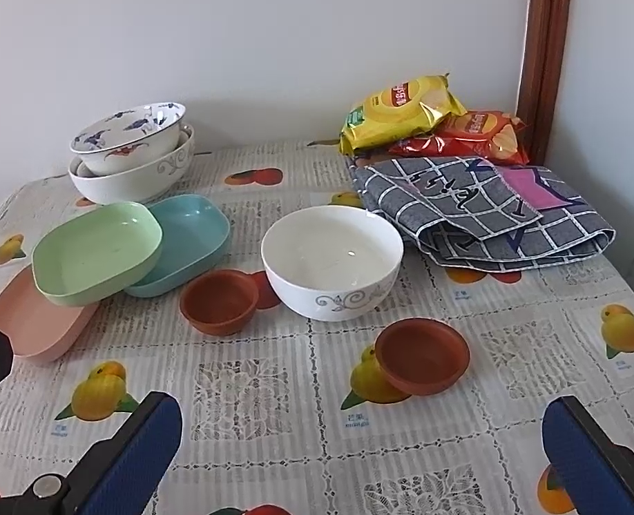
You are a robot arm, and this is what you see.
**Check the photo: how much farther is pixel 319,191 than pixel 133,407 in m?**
0.243

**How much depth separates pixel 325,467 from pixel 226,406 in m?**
0.042

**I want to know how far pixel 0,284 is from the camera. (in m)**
0.447

